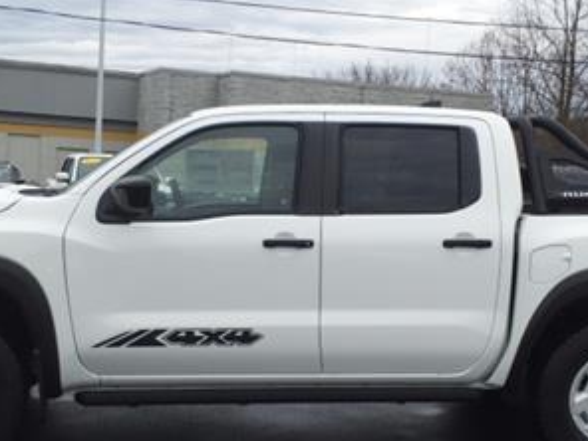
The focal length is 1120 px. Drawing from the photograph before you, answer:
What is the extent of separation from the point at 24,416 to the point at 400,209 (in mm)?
2429

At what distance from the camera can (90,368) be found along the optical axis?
5541mm

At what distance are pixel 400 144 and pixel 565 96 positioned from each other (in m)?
35.6

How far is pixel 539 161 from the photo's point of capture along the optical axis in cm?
604

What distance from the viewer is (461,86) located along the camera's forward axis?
51.9 m

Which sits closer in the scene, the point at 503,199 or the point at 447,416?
the point at 503,199

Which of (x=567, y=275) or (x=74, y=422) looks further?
(x=74, y=422)

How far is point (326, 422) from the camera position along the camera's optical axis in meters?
7.03

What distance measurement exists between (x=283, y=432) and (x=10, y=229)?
220 cm

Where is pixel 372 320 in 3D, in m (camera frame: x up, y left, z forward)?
(-0.51, -0.39, 5.64)

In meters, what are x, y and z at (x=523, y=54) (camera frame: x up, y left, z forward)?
(6.03, -8.39, 41.94)

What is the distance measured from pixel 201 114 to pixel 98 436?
209cm

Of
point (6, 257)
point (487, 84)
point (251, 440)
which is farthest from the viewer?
point (487, 84)

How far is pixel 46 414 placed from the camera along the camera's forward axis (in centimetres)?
707

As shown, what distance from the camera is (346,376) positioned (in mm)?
5684

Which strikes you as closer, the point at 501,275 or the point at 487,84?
the point at 501,275

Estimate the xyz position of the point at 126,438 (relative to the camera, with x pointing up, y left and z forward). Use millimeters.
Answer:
(-1276, 986, 6511)

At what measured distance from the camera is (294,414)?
722cm

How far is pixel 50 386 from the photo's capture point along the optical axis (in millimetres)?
5558

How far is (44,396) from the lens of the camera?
18.6ft

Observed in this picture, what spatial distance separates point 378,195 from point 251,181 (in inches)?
25.7

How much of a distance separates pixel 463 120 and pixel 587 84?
1404 inches

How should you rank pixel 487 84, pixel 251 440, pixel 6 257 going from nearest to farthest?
pixel 6 257 < pixel 251 440 < pixel 487 84
